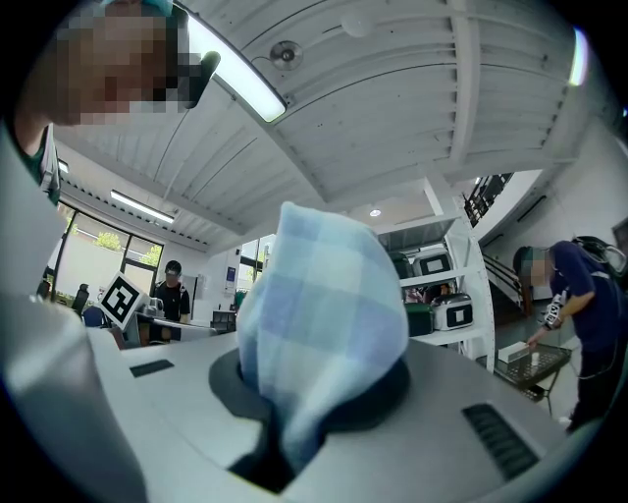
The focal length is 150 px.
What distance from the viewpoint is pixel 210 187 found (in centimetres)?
189.6

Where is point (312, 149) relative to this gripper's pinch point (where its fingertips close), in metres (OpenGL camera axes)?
(-0.020, 1.184, -1.388)

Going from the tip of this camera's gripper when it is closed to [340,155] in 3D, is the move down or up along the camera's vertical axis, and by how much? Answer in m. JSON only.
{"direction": "up", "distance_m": 1.159}

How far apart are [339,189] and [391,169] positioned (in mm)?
778

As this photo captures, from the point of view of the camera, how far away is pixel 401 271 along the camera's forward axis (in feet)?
3.432

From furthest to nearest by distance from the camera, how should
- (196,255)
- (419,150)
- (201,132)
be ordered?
1. (196,255)
2. (419,150)
3. (201,132)

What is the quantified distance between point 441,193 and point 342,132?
1.266m

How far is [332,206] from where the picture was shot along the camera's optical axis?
7.036 ft

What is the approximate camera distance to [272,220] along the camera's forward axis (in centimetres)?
269.7

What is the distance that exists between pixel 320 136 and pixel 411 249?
155.1 cm

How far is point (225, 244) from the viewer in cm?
351.0

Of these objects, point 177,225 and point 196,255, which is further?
point 196,255

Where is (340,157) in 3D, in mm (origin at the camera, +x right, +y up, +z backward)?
(310, 1095, -1587)

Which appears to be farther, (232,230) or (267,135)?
(232,230)

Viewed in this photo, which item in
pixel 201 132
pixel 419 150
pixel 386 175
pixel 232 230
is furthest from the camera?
pixel 232 230

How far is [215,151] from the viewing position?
4.488 feet

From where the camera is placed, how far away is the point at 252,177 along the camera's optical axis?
183.0 cm

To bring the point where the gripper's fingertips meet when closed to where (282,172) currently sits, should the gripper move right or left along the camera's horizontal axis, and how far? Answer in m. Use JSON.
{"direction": "left", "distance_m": 0.422}

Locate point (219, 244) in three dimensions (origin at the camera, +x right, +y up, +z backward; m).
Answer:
(-2.661, 0.159, -3.720)

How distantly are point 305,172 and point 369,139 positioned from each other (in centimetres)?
82.5

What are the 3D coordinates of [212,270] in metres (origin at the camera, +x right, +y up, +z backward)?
(-3.232, -0.656, -4.125)

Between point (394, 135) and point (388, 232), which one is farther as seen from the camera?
point (394, 135)

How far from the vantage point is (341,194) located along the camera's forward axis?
2.064 metres

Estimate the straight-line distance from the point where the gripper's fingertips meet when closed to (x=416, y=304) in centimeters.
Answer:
120.8

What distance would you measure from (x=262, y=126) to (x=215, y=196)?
5.204ft

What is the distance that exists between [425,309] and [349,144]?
5.704 ft

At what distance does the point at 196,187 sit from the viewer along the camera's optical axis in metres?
1.847
